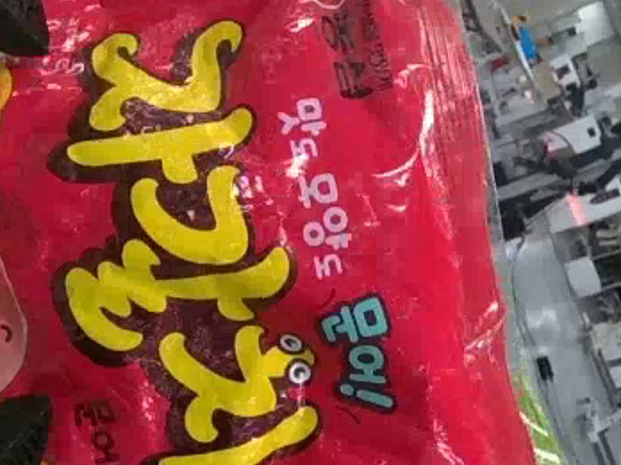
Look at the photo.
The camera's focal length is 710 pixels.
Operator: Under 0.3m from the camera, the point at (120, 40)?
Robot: yes
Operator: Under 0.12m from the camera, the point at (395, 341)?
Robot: no
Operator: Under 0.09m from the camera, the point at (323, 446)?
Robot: no
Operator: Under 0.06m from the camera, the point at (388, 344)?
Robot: no
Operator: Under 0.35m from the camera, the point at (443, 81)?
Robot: yes
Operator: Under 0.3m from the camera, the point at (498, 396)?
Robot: yes
